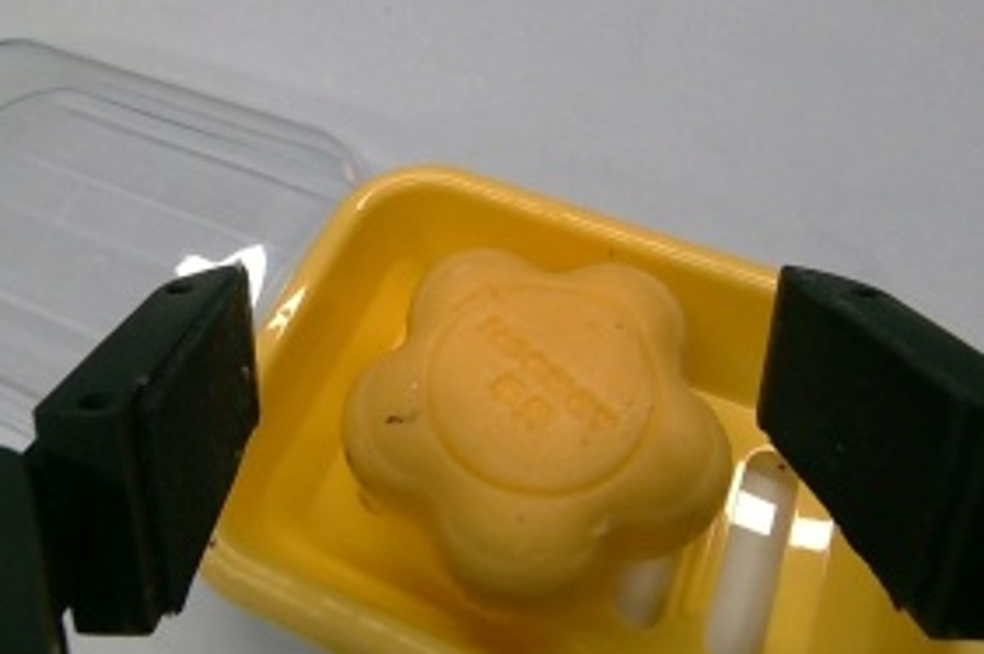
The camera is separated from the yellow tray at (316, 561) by 0.133 m.
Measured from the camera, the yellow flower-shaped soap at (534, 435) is 0.119 m away.
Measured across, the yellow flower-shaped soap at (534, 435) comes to 0.055 m.
